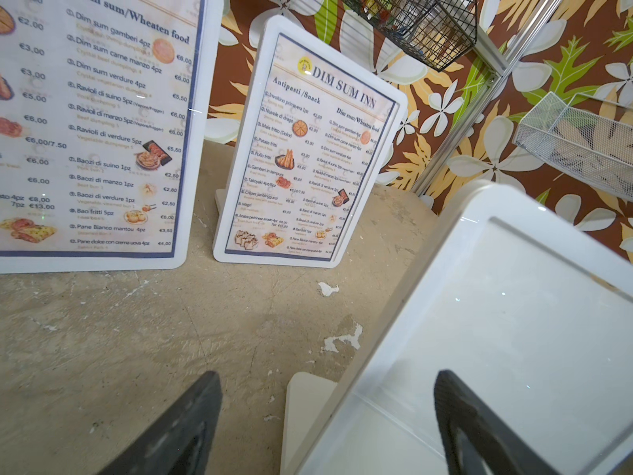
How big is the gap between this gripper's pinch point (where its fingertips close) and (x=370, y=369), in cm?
1.5

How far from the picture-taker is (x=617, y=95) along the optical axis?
526mm

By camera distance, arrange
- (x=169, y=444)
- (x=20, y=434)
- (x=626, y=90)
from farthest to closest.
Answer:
(x=626, y=90) → (x=20, y=434) → (x=169, y=444)

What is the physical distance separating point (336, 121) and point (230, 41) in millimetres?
301

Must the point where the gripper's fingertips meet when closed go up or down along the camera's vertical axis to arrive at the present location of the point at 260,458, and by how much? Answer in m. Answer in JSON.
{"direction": "down", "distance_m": 0.093}

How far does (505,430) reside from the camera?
0.213ft

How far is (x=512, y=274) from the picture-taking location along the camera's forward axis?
8.8 cm

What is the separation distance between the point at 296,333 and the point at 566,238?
0.771 ft

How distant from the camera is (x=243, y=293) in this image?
28.0 centimetres

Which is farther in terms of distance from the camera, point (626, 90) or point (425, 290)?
point (626, 90)

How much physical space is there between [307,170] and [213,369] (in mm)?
192

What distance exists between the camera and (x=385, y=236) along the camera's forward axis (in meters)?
0.527

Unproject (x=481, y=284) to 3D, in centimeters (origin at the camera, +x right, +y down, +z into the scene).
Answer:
(5.8, 1.5, 8.9)

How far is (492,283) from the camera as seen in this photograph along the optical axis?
0.089 m

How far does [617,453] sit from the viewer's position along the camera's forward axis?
4.16 inches

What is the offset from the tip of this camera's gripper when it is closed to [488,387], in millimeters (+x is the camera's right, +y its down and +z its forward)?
(62, 6, 6)

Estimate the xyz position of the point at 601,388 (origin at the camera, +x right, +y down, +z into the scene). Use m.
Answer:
(0.114, 0.057, 0.100)

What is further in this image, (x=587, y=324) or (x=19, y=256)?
(x=19, y=256)

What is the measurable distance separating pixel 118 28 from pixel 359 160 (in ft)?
0.728

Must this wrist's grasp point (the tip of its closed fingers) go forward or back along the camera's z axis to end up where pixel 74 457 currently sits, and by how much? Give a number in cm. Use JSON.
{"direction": "forward", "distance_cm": 6.0}

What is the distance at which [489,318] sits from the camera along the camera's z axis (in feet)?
0.306

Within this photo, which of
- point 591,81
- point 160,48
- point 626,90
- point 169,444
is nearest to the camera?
point 169,444

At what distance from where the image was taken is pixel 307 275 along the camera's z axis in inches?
13.50

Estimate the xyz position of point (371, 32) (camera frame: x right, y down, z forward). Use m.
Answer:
(0.110, -0.383, 0.519)

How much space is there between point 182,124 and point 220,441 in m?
0.220

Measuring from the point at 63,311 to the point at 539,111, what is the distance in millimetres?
827

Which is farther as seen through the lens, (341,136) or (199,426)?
(341,136)
